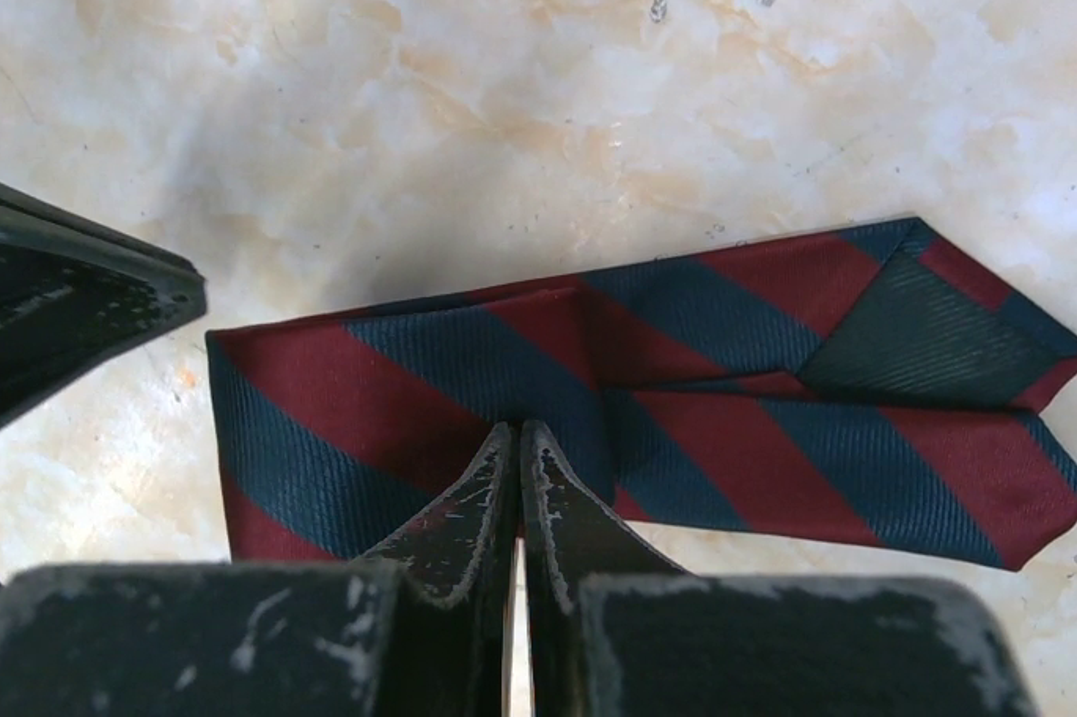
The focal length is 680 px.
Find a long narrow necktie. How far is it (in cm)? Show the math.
Location: (791, 387)
Edges: (210, 384), (1051, 394)
Apparent size = √((1051 − 210)² + (394 − 384)²) = 841 px
Actual size ≈ 18.8 cm
Distance from the camera = focal length × actual size / apparent size = 680 × 18.8 / 841 = 15.2 cm
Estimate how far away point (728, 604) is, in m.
0.032
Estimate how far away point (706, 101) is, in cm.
15.7
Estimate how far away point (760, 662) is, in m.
0.031
